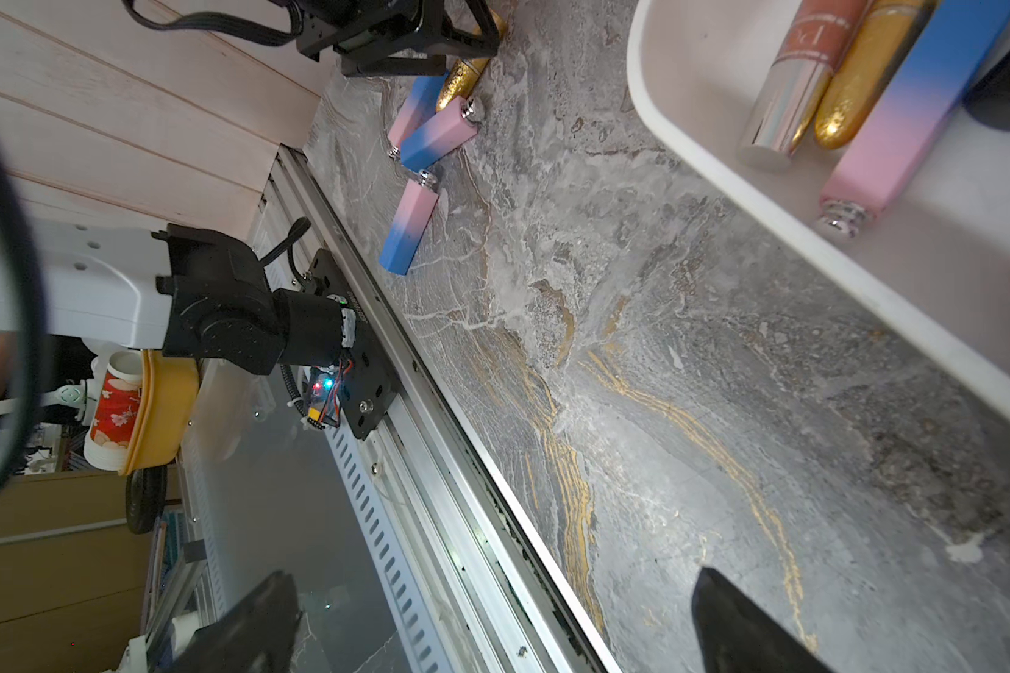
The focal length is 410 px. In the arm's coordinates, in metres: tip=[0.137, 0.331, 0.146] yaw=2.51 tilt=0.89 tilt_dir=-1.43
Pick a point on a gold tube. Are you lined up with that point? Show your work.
Gold tube: pixel (880, 39)
Where the gripper would land if it went straight down: (684, 507)
Gap right in the picture ≈ 0.081 m
Gap up in the picture ≈ 0.166 m
Picture right, in the arm's axes = (cos(yaw), sin(yaw)) = (cos(2.51), sin(2.51)) = (-0.807, 0.590)
Picture up, in the arm's axes = (-sin(yaw), cos(yaw)) = (-0.590, -0.807)
Move = gap right * picture right + gap up * picture up = 0.081 * (-0.807, 0.590) + 0.166 * (-0.590, -0.807) = (-0.163, -0.086) m
Goal = tip + move = (0.137, 0.331) + (-0.163, -0.086) = (-0.026, 0.245) m
Distance to move = sqrt((-0.163)^2 + (-0.086)^2) = 0.184 m
Lined up (within 0.02 m)? 0.184 >= 0.02, so no
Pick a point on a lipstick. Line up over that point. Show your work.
Lipstick: pixel (823, 26)
Where the gripper would land if it went straight down: (684, 507)
Gap right in the picture ≈ 0.066 m
Gap up in the picture ≈ 0.176 m
Picture right, in the arm's axes = (cos(yaw), sin(yaw)) = (cos(2.51), sin(2.51)) = (-0.807, 0.590)
Picture up, in the arm's axes = (-sin(yaw), cos(yaw)) = (-0.590, -0.807)
Move = gap right * picture right + gap up * picture up = 0.066 * (-0.807, 0.590) + 0.176 * (-0.590, -0.807) = (-0.157, -0.103) m
Goal = tip + move = (0.137, 0.331) + (-0.157, -0.103) = (-0.020, 0.228) m
Distance to move = sqrt((-0.157)^2 + (-0.103)^2) = 0.188 m
Lined up before moving (within 0.02 m)? 0.188 >= 0.02, so no
